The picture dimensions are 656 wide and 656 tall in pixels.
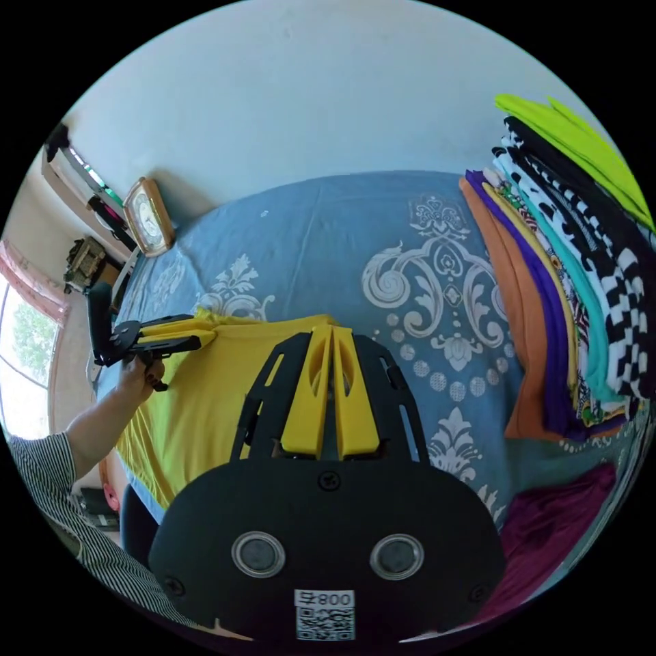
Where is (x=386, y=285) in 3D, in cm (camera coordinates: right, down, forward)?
(11.0, -9.9, 37.0)

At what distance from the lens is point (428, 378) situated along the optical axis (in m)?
0.289

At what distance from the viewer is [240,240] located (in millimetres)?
595

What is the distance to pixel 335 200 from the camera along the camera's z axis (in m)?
0.514

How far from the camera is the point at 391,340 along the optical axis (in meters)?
0.330

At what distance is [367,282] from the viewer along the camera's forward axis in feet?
1.269

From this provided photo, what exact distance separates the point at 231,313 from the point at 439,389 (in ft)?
1.677

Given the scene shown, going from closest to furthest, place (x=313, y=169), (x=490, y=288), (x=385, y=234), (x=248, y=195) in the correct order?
(x=490, y=288) → (x=385, y=234) → (x=313, y=169) → (x=248, y=195)

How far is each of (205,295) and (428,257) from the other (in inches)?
25.78

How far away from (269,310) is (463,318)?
0.412 metres

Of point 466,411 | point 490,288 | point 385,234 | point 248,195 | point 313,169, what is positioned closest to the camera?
point 466,411

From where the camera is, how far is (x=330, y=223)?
0.483m

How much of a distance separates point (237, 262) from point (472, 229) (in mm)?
678

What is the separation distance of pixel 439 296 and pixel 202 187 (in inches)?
47.26

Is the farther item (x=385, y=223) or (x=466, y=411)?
(x=385, y=223)

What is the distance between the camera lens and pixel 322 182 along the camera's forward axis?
0.579 meters

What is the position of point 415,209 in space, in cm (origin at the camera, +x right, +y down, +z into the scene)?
(22.3, -33.4, 42.2)

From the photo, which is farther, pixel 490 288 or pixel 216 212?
pixel 216 212

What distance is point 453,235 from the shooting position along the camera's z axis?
36.6 centimetres

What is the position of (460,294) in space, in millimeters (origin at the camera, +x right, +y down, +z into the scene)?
(251, -79, 319)

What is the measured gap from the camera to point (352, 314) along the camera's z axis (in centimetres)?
37.2

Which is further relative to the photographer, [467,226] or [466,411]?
[467,226]

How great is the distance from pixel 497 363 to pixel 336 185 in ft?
2.250
